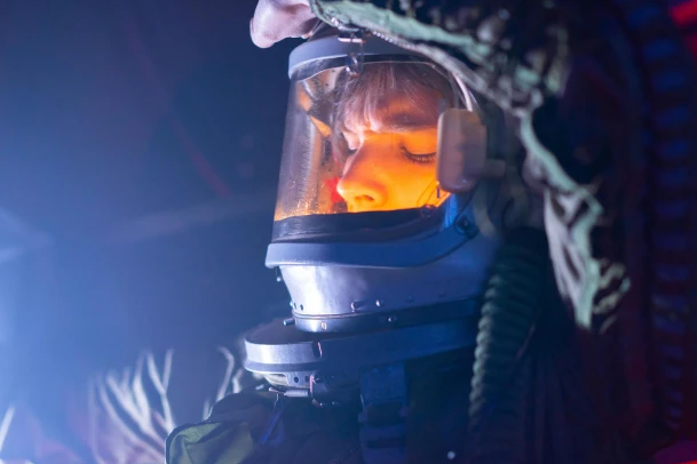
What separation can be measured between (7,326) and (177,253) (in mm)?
554

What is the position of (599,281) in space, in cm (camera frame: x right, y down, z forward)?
(25, 5, 60)

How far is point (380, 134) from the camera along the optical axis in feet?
3.17

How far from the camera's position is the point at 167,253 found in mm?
1811

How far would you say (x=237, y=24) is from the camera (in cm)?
162

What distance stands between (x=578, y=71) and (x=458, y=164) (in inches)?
8.2

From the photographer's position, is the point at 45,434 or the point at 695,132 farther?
the point at 45,434

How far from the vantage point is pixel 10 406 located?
61.0 inches

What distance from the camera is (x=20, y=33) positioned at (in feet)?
5.47

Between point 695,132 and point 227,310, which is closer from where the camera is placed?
point 695,132

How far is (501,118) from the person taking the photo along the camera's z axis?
2.60ft

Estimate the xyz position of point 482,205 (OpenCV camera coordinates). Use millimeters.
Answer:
(185, -37, 825)

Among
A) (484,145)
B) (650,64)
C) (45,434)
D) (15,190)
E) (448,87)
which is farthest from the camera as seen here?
(15,190)

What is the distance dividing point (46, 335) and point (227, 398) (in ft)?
2.92

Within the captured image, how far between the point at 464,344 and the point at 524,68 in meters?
0.41

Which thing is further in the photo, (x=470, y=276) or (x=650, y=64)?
(x=470, y=276)

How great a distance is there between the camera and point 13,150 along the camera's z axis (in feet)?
5.80

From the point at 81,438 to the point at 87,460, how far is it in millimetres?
57

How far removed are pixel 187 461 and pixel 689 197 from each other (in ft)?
2.83

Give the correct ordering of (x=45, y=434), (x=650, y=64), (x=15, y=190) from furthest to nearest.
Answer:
(x=15, y=190), (x=45, y=434), (x=650, y=64)

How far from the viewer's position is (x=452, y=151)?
715mm

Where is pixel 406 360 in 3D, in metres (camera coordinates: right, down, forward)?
(0.08, 0.18, 0.84)

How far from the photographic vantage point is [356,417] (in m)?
0.94
